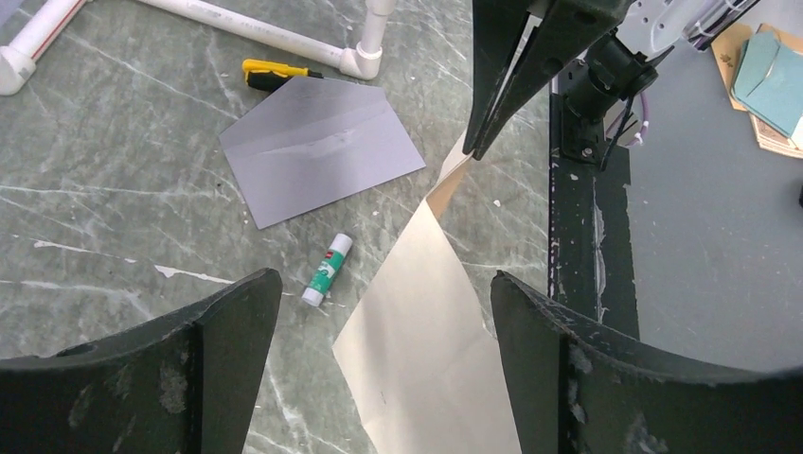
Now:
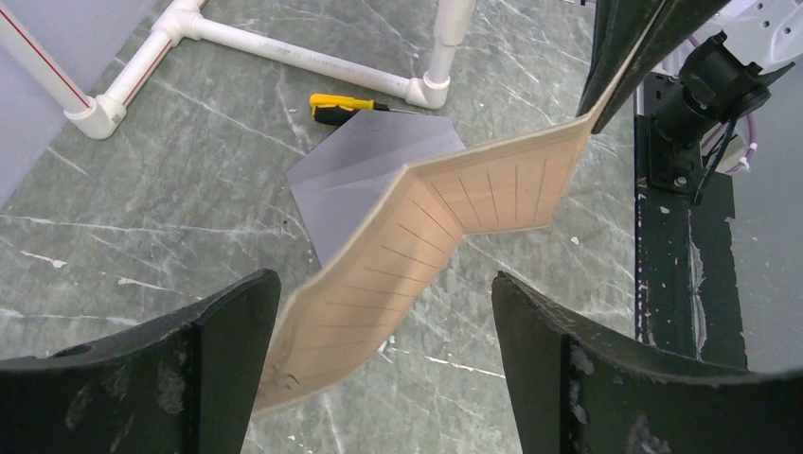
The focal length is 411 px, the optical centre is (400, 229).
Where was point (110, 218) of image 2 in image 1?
[21, 178]
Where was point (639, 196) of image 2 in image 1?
[553, 164]
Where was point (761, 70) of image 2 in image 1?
[646, 58]
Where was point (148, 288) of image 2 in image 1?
[69, 251]
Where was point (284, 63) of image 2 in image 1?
[214, 27]
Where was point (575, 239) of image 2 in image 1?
[497, 202]
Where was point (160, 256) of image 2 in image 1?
[82, 218]
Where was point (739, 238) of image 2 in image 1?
[633, 202]
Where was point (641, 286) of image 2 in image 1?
[553, 242]
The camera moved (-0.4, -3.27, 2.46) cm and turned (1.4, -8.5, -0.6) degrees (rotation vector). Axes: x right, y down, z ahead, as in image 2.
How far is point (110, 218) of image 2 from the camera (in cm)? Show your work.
In image 1: (21, 178)
Lens distortion: small
Corrected for the turn = (21, 178) rotated by (-1.4, 8.5, 0.6) degrees = (122, 190)
Shift in y = 190 - 218 = -28 px
Pixels from centre = 190 - 229 = -39 px
Depth = (focal length * move down - pixels from centre * move ahead) / shift = (411 * (-3.27) - (-39) * 2.46) / (-28) = (-1343.97 - (-95.94)) / (-28) = -1248.03 / (-28) = 44.6 cm
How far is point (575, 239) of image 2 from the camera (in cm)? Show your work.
In image 1: (497, 202)
Lens distortion: small
Corrected for the turn = (497, 202) rotated by (-1.4, 8.5, 0.6) degrees = (564, 212)
Shift in y = 212 - 239 = -27 px
Pixels from centre = 212 - 229 = -17 px
Depth = (focal length * move down - pixels from centre * move ahead) / shift = (411 * (-3.27) - (-17) * 2.46) / (-27) = (-1343.97 - (-41.82)) / (-27) = -1302.15 / (-27) = 48.2 cm
